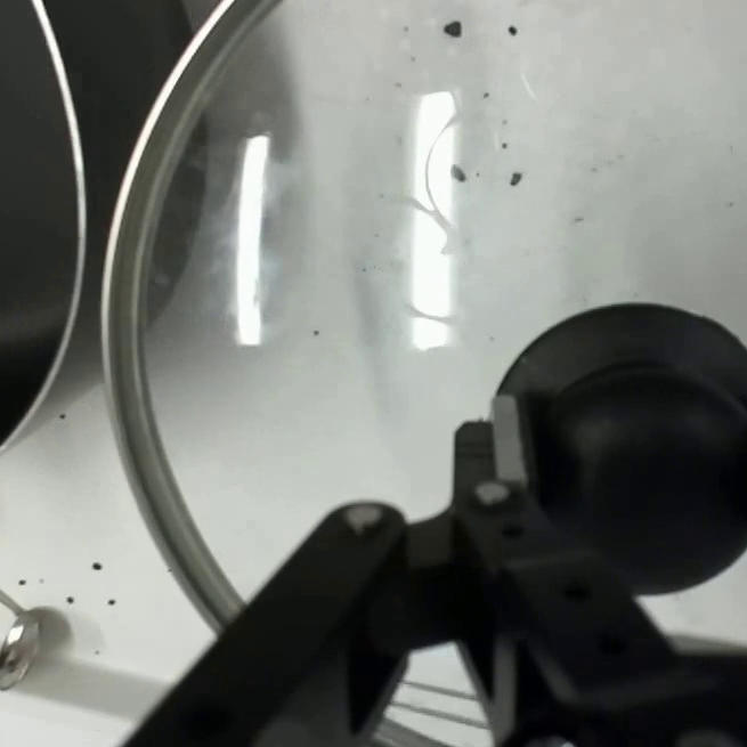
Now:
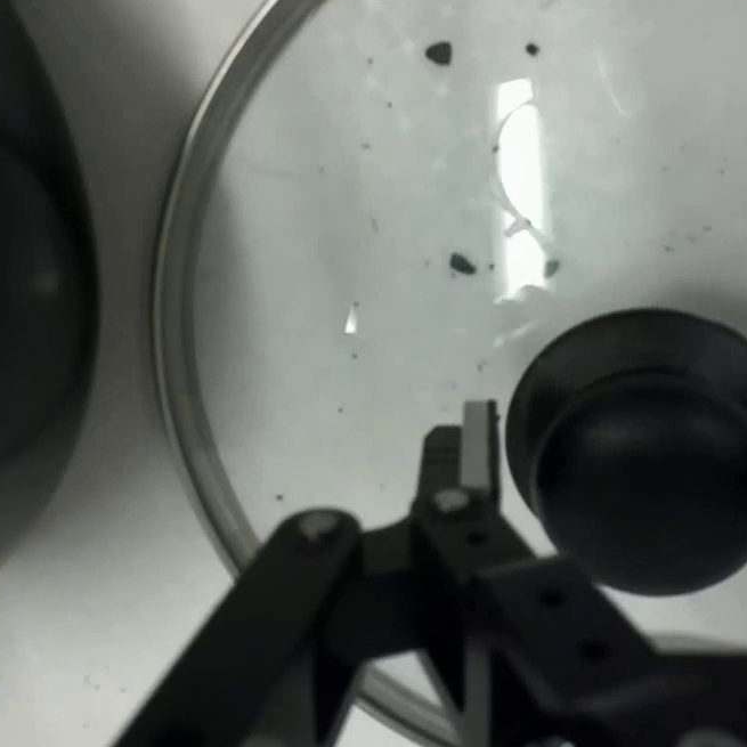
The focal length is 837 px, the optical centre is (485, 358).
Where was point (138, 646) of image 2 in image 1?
[199, 446]
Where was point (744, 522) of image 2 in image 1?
moved
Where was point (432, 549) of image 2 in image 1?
on the gripper
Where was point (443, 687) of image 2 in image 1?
on the gripper
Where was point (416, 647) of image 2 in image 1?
on the gripper
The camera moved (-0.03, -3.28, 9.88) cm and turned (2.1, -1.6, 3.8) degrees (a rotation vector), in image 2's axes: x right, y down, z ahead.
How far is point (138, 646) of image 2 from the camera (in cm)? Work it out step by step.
Match in image 1: (199, 446)
Lens distortion: small
Without the rotation = (199, 446) rotated by (-2.1, 1.6, -3.8) degrees = (231, 494)
Disparity in y = 494 - 646 = -152 px
Pixels from centre = 494 - 358 = 136 px
Depth = (focal length · move down - pixels from centre · move ahead) / disparity = (837 · (-3.28) - 136 · 9.88) / (-152) = (-2745.36 - 1343.68) / (-152) = -4089.04 / (-152) = 26.9 cm
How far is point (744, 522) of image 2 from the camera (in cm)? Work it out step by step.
Match in image 1: it moved, so can't triangulate
Estimated depth ≈ 15.2 cm
